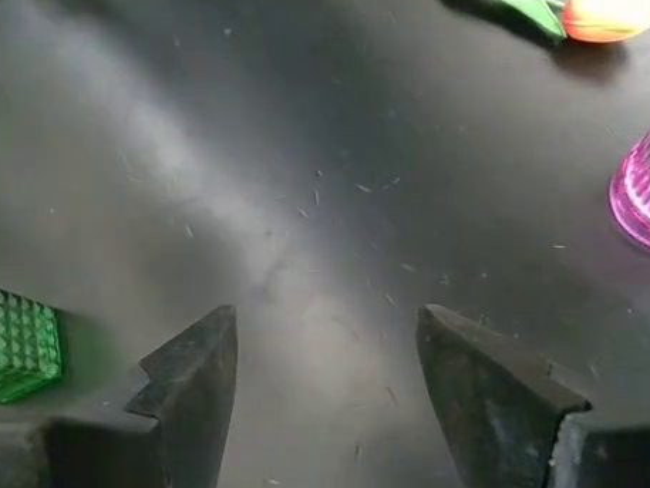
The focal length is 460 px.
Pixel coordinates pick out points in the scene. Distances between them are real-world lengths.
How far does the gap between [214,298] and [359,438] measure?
0.120 metres

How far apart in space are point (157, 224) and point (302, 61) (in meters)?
0.160

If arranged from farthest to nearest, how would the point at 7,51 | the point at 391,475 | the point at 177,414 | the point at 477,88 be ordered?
the point at 7,51 → the point at 477,88 → the point at 391,475 → the point at 177,414

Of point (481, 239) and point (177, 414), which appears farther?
point (481, 239)

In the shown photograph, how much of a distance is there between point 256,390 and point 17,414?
6.47 inches

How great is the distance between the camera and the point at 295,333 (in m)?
0.270

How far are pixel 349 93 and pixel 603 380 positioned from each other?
228mm

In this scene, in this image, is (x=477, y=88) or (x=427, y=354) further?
(x=477, y=88)

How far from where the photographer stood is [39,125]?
374 millimetres

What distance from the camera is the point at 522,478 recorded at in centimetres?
6.9

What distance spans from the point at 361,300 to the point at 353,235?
41 millimetres

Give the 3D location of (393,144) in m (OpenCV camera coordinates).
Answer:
(0.044, -0.065, 0.302)

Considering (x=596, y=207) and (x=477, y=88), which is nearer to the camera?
(x=596, y=207)

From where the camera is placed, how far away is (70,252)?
32.1 cm

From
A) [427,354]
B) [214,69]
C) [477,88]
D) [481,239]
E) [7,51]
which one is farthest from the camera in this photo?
[7,51]

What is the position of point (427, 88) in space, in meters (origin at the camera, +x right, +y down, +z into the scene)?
(0.068, -0.104, 0.312)

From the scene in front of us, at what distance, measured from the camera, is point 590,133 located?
0.281 metres

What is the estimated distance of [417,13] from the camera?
336mm

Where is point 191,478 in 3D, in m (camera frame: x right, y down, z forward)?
(-0.021, 0.036, 0.070)

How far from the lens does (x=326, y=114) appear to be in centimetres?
32.0

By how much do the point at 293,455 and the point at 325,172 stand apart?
6.76 inches

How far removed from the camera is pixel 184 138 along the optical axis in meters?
0.337

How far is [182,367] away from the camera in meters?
0.071
